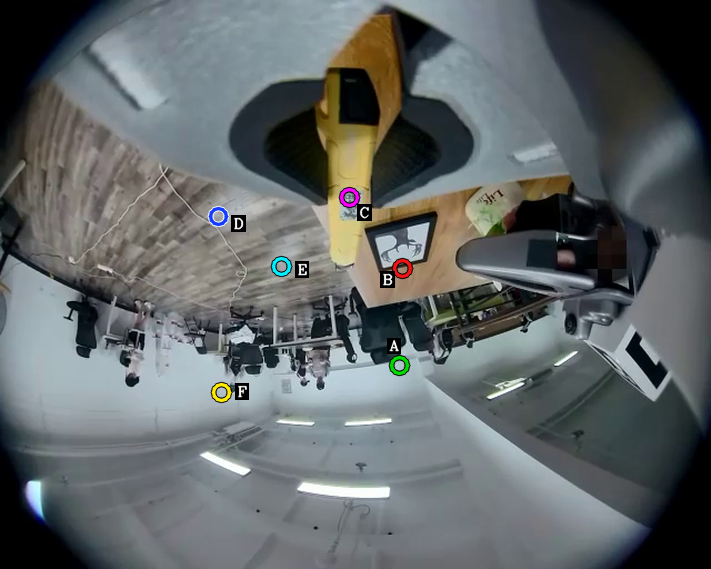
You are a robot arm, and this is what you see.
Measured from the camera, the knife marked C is 0.11 meters away.
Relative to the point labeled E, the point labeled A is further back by 3.12 meters.
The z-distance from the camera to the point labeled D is 1.02 meters.
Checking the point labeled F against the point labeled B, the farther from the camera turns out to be the point labeled F.
